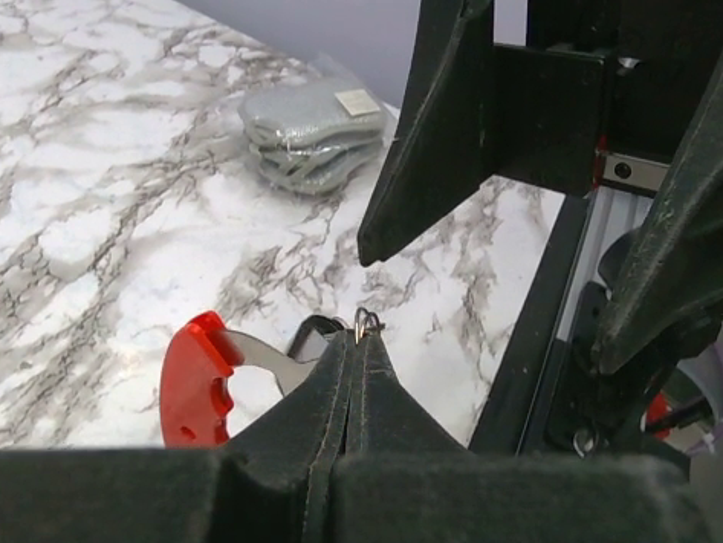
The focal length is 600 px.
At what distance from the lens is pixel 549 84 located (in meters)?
0.199

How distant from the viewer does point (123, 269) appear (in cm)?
45.3

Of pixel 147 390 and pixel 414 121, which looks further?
pixel 147 390

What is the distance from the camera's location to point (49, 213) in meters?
0.474

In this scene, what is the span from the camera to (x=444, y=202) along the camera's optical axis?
205 mm

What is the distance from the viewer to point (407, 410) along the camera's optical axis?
0.314ft

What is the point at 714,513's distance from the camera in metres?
0.426

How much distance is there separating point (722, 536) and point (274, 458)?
18.17 inches

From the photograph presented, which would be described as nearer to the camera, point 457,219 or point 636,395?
point 636,395

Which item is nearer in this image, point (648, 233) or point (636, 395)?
point (648, 233)

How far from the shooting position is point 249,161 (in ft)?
1.902

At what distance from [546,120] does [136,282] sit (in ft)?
1.119

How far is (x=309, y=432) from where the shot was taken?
8.7cm

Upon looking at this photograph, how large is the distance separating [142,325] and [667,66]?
1.188ft

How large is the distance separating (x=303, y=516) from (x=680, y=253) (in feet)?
0.396

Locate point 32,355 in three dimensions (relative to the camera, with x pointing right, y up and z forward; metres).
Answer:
(-0.210, -0.054, 0.388)

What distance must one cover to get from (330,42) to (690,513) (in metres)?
0.793

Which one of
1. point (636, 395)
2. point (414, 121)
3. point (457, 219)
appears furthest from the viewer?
point (457, 219)

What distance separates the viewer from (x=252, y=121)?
542mm

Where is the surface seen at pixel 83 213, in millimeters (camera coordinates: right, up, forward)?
(-221, 46, 482)

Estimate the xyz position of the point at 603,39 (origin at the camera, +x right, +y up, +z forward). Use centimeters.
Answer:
(7.8, 7.5, 18.9)

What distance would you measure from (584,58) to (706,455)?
0.403m

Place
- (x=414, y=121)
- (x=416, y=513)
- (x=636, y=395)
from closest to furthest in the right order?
(x=416, y=513) < (x=414, y=121) < (x=636, y=395)
